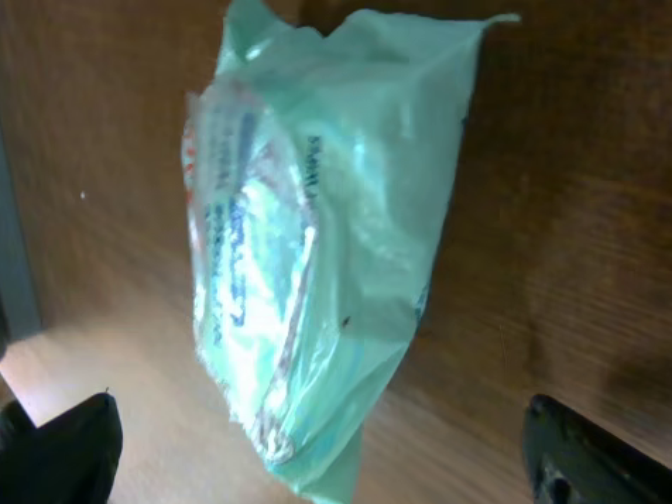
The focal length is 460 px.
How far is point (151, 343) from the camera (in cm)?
25.4
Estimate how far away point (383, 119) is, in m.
0.076
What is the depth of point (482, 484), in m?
0.126
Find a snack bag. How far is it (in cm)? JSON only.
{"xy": [324, 132], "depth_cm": 8.0}
